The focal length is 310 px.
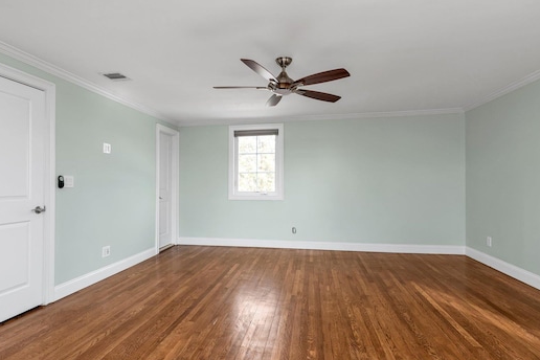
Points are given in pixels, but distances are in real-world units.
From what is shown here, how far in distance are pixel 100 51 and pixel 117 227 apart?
2.38 m

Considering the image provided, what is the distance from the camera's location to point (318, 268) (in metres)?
4.47

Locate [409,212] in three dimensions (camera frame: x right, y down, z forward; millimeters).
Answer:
(2385, 562, 5447)

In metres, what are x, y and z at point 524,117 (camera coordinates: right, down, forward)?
(3.07, -0.75, 3.88)

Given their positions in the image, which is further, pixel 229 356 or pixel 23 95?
pixel 23 95

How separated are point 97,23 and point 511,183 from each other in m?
4.92

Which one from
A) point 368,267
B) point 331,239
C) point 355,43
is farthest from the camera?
point 331,239

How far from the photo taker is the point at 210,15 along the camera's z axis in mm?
2170

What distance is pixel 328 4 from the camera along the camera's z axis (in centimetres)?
208

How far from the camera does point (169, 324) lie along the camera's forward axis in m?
2.65

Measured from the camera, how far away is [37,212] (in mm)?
2952

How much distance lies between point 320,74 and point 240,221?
3.82m

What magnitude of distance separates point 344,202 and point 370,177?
63cm

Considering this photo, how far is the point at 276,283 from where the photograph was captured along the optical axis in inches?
149

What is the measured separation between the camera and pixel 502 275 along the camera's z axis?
4171 mm

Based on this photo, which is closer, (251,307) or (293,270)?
(251,307)

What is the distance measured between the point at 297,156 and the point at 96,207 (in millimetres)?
3395

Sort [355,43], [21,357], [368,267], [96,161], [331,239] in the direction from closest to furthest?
[21,357] < [355,43] < [96,161] < [368,267] < [331,239]

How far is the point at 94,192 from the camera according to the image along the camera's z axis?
3.73 m

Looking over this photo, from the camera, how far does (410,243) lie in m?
5.44

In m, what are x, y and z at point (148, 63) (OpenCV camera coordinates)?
(-1.23, -1.18, 3.06)

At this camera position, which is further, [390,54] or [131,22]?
[390,54]

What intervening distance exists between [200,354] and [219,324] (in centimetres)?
46
